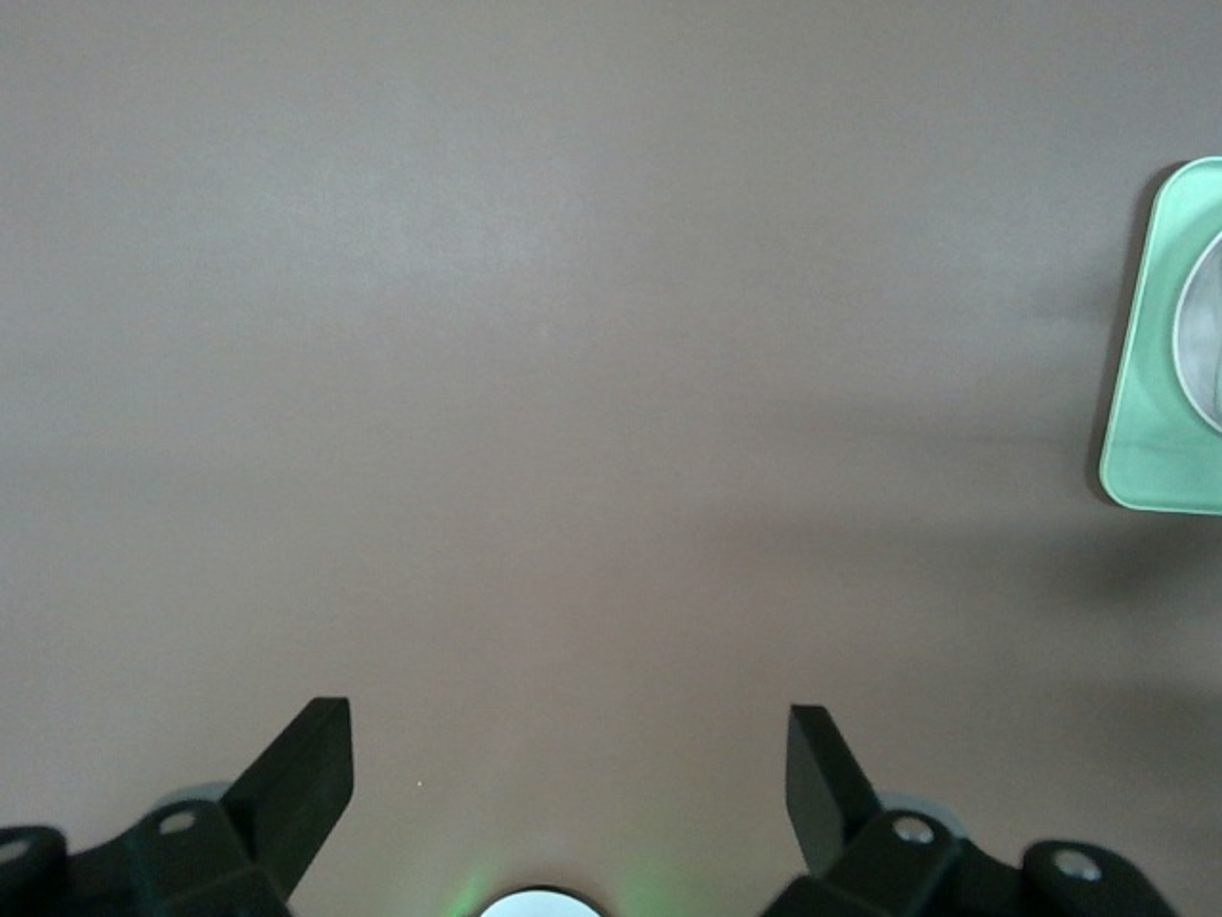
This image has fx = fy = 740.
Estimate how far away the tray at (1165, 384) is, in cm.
57.0
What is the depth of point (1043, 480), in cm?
59.8
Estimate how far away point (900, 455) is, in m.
0.60
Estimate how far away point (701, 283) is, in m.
0.58
